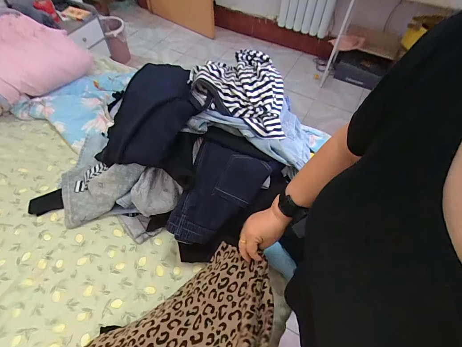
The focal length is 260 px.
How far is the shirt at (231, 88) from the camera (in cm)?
66.4
